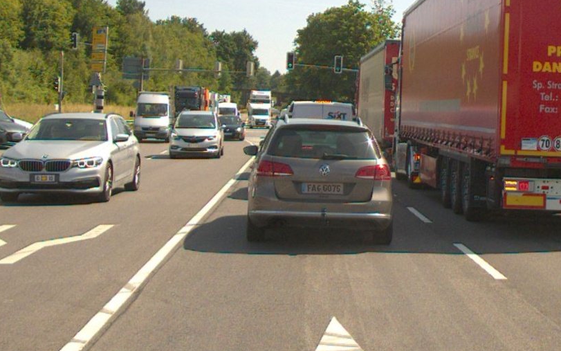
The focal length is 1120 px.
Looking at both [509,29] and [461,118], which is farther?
[461,118]

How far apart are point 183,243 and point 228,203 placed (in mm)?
5765

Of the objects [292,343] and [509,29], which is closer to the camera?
[292,343]

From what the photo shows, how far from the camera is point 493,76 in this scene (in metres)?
14.8

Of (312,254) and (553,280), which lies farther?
(312,254)

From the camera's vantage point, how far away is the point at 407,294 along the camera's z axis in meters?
9.61

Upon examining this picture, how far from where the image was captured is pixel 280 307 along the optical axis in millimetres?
8839

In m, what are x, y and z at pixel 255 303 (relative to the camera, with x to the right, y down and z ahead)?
(-0.19, 0.98, 9.04)

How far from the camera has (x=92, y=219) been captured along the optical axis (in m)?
16.2

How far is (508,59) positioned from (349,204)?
3.21 metres

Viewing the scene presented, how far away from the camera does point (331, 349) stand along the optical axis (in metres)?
7.42

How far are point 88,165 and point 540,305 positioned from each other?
11.9 metres

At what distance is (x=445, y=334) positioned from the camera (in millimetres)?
7837

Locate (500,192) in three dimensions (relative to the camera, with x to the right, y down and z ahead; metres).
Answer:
(2.90, 0.21, 14.59)

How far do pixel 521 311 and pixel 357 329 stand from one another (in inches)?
63.5

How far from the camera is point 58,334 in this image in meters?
7.83

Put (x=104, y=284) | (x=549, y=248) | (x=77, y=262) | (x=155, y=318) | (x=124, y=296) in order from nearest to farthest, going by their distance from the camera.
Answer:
1. (x=155, y=318)
2. (x=124, y=296)
3. (x=104, y=284)
4. (x=77, y=262)
5. (x=549, y=248)

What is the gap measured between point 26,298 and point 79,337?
1781 mm

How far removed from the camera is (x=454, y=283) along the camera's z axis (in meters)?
10.3

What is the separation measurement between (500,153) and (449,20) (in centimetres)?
576

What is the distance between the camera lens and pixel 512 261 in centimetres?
1207

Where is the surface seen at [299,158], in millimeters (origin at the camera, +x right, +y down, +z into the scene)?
(213, -182, 12774)

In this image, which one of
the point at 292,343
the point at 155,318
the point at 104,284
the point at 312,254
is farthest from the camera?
the point at 312,254
